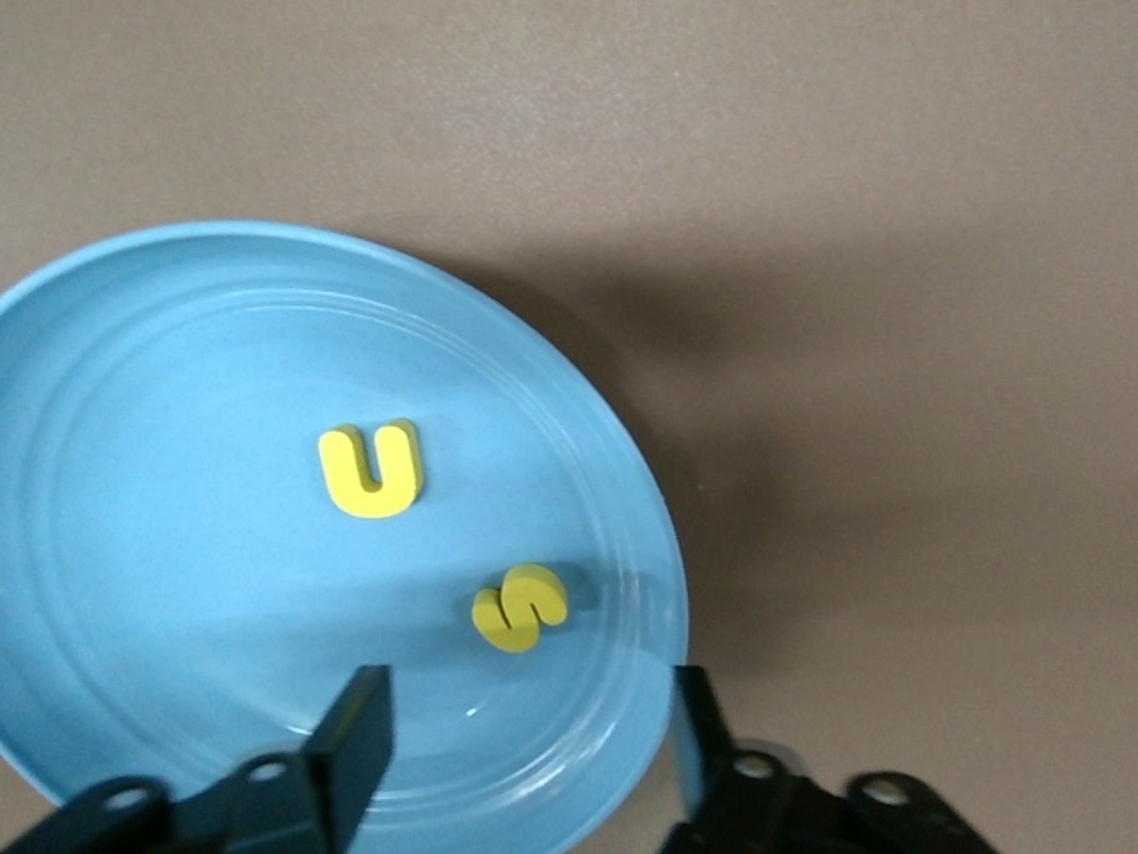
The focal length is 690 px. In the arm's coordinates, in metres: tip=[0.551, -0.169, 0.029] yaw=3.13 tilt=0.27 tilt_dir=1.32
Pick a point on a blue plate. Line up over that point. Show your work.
Blue plate: pixel (196, 600)
Where the gripper would land: (541, 635)
Offset right in the picture ≈ -0.098 m
Offset up in the picture ≈ 0.007 m
Picture right, in the arm's axes = (cos(yaw), sin(yaw)) = (cos(3.13), sin(3.13)) = (-1.000, 0.012)
Picture up, in the arm's axes = (-sin(yaw), cos(yaw)) = (-0.012, -1.000)
Move = offset right * picture right + offset up * picture up = -0.098 * (-1.000, 0.012) + 0.007 * (-0.012, -1.000) = (0.098, -0.008) m
Goal = tip + move = (0.551, -0.169) + (0.098, -0.008) = (0.649, -0.177) m
Distance to move = sqrt(0.098^2 + (-0.008)^2) = 0.098 m
Lined up before the move (within 0.02 m)? 0.098 >= 0.02, so no
